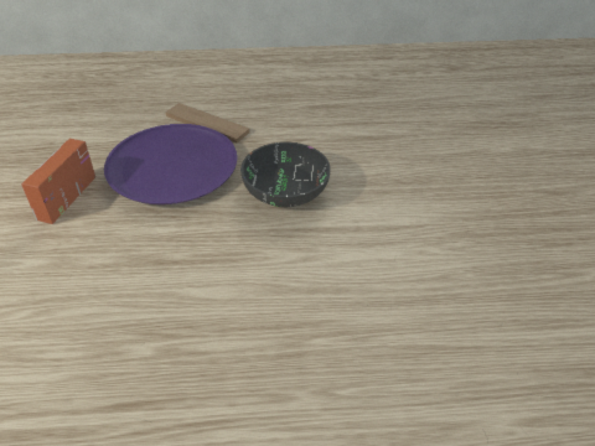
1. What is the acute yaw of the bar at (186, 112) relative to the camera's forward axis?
59°.
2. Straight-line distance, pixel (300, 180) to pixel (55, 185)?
255 mm.
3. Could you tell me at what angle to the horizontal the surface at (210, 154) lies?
1°.
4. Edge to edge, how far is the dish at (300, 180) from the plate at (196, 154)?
14 mm.
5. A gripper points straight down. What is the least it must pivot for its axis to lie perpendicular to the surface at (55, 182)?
89°.
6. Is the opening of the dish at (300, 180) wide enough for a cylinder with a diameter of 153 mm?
No.
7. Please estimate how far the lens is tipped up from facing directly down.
47°.
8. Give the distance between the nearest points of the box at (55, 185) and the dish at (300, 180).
166 mm.
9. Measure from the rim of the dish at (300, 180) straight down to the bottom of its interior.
24 mm.
